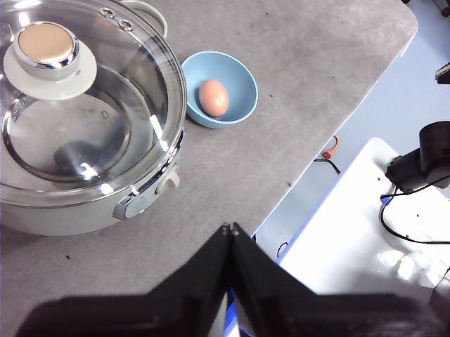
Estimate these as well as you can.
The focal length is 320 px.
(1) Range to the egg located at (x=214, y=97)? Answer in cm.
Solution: Around 46.9 cm
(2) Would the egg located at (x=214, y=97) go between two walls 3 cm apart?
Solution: No
